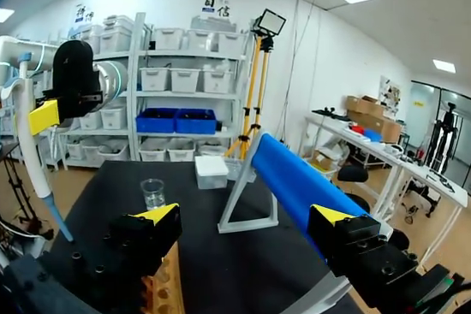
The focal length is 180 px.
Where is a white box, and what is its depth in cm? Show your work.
Location: (211, 168)
Edge pixels: (196, 172), (227, 172)
Size in pixels = 227 - 196 = 31 px
True size ≈ 10.3 cm
Distance = focal length * true size / size in pixels = 180 * 10.3 / 31 = 59.8 cm
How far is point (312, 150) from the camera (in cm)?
292.2
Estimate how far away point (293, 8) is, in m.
2.108
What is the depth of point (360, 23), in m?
2.223
